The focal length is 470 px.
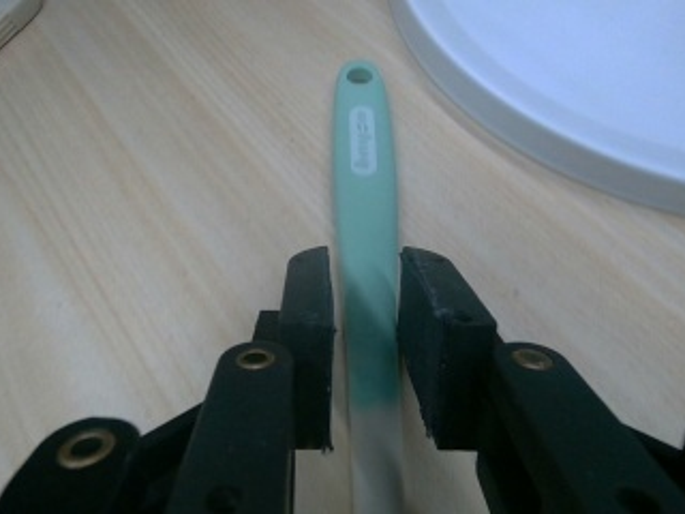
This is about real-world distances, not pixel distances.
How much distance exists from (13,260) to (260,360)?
10.0cm

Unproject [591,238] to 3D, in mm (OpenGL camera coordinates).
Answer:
(67, 5, -127)

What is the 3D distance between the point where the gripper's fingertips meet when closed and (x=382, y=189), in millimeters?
24

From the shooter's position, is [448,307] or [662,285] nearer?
[448,307]

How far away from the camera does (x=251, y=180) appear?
0.136 metres

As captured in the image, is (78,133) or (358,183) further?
(78,133)

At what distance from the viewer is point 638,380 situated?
0.111 meters

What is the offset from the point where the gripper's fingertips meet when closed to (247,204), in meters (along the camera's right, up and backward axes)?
(-0.032, 0.021, -0.019)

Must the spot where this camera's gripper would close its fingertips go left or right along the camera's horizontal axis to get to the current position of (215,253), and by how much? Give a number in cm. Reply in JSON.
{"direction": "left", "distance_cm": 3.9}

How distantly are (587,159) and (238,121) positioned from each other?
0.102 metres

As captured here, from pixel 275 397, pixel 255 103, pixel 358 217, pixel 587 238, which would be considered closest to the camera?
pixel 275 397

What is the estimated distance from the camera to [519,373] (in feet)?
0.214

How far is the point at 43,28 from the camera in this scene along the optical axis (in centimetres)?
16.5

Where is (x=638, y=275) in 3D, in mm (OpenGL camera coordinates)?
(77, -5, -123)

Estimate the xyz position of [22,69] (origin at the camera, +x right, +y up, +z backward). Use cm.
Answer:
(-11.1, 6.5, -15.6)

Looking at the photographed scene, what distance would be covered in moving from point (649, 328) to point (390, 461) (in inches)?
2.95

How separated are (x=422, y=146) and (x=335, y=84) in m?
0.037

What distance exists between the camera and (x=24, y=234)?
128mm

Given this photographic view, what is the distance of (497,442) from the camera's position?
0.067 metres

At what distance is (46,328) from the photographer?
0.382 feet

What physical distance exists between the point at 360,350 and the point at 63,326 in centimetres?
8.0

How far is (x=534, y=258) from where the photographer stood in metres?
0.125

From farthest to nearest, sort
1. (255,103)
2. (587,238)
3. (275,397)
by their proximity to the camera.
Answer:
1. (255,103)
2. (587,238)
3. (275,397)

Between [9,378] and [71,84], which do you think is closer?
[9,378]

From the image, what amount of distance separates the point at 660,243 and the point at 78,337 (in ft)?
0.506

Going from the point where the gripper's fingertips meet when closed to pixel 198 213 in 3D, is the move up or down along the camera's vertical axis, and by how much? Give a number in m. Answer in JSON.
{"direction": "up", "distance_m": 0.019}

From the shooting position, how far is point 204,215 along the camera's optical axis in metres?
0.131
